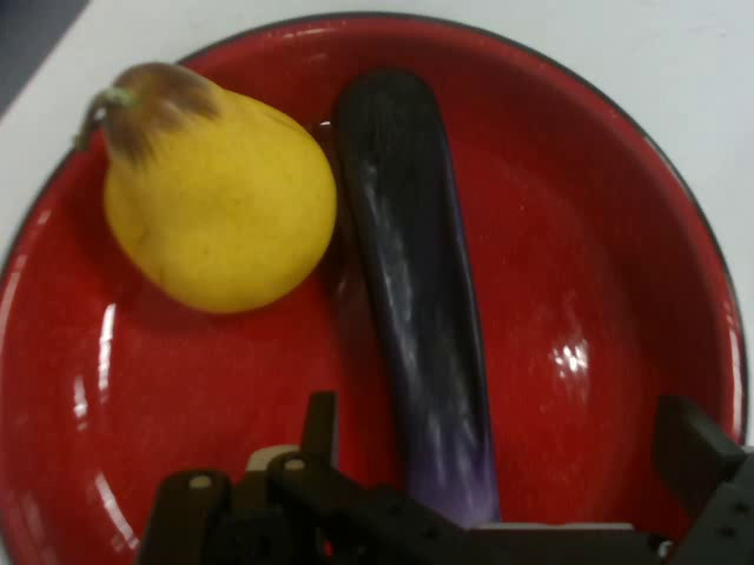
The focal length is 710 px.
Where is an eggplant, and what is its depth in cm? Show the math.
Location: (411, 272)
Edge pixels: (372, 307), (473, 289)
Size in pixels = sqrt((473 - 372)^2 + (307 - 289)^2) = 103 px
Physical size ≈ 3.4 cm
Depth = focal length * physical size / size in pixels = 710 * 3.4 / 103 = 23.4 cm
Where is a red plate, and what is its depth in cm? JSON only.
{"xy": [589, 234], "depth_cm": 26.2}
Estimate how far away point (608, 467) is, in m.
0.244
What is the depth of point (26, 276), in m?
0.243
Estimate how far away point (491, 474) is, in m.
0.227
